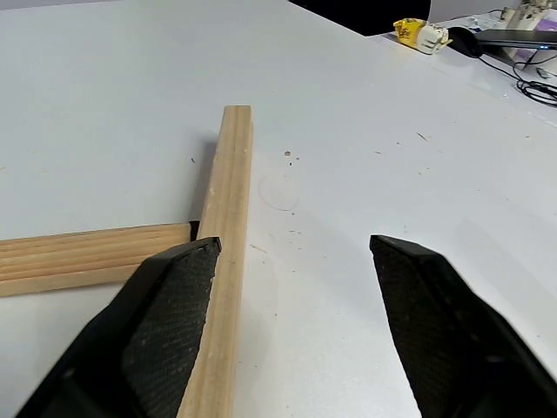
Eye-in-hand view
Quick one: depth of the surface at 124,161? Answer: ~187 millimetres
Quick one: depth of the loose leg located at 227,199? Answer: ~150 millimetres
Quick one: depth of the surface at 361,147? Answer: ~256 millimetres
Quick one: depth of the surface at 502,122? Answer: ~367 millimetres
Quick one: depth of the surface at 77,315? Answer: ~122 millimetres
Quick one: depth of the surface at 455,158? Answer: ~277 millimetres
